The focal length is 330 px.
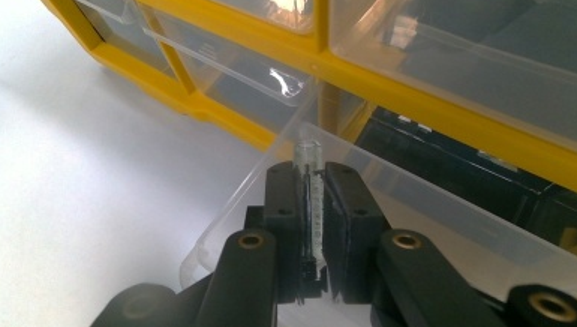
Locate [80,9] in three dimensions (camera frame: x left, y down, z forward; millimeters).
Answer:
(173, -127, 265)

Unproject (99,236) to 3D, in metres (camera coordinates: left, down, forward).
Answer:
(0.137, 0.053, 0.230)

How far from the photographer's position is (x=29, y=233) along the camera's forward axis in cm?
23.7

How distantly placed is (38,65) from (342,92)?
33.9 centimetres

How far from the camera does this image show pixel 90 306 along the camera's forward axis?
0.21 meters

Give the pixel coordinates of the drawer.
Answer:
[426, 198]

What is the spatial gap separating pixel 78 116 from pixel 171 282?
0.18 metres

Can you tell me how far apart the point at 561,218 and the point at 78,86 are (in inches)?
15.20

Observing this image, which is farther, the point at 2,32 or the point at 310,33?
the point at 2,32

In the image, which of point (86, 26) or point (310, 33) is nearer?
point (310, 33)

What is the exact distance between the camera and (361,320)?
18.8cm

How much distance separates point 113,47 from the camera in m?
0.29

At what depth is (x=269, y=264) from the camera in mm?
63

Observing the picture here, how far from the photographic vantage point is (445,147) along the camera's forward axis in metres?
0.21

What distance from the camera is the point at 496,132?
10.6cm

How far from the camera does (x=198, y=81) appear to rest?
9.28 inches

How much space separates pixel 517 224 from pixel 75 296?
27.8cm
